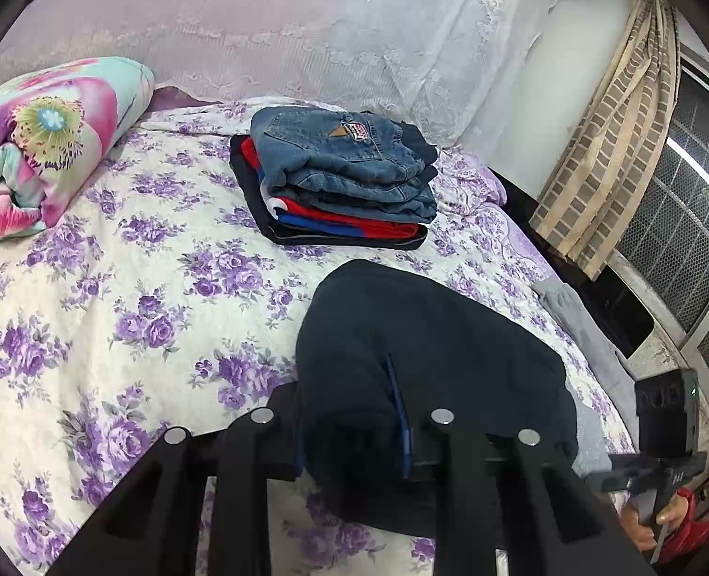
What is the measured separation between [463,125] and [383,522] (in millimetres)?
919

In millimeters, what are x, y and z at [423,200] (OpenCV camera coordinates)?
(89, -112, 351)

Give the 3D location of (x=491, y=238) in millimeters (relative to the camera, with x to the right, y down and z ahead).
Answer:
(325, -117, 621)

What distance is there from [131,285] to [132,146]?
0.281 metres

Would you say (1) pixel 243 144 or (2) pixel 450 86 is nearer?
(1) pixel 243 144

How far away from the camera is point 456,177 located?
72.1 centimetres

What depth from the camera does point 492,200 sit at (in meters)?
0.755

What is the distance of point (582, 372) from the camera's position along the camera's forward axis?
1.177ft

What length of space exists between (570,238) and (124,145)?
3.284ft

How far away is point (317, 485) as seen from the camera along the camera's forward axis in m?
0.125

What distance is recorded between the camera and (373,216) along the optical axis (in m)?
0.319

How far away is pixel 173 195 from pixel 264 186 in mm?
103

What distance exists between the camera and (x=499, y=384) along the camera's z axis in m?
0.142

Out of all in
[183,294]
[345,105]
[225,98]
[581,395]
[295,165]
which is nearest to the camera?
[183,294]

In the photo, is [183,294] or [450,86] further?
[450,86]

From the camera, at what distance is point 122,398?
105 millimetres

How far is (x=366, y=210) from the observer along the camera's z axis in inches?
12.26

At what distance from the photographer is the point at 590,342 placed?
0.413 metres

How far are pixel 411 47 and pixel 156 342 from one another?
714 millimetres

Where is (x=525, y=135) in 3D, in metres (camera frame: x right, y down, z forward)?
(0.609, -0.543, 0.789)

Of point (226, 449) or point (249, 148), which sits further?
point (249, 148)

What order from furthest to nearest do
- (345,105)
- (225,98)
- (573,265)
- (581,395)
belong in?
1. (573,265)
2. (345,105)
3. (225,98)
4. (581,395)

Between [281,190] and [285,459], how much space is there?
0.814ft
